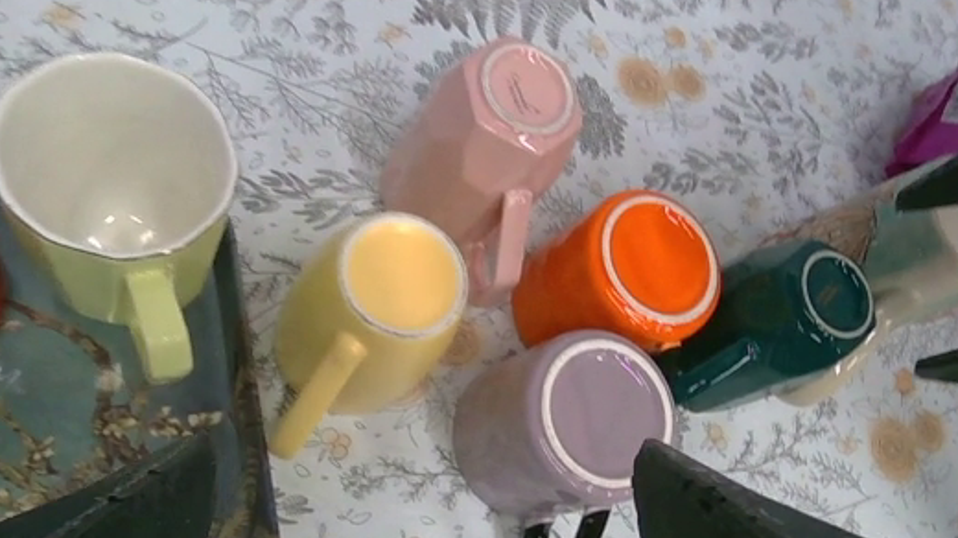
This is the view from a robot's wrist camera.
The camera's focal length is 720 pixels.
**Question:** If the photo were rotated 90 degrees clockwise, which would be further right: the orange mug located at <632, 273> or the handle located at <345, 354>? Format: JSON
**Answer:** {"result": "the orange mug"}

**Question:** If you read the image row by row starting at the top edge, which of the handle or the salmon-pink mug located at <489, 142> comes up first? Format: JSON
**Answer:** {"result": "the salmon-pink mug"}

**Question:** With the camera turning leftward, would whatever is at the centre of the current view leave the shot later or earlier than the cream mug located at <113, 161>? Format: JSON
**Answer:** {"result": "earlier"}

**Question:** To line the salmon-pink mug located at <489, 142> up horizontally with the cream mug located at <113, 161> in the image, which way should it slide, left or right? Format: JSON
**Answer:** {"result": "left"}

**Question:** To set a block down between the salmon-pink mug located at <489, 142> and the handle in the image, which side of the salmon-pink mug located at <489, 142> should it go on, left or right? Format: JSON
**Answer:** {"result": "left"}

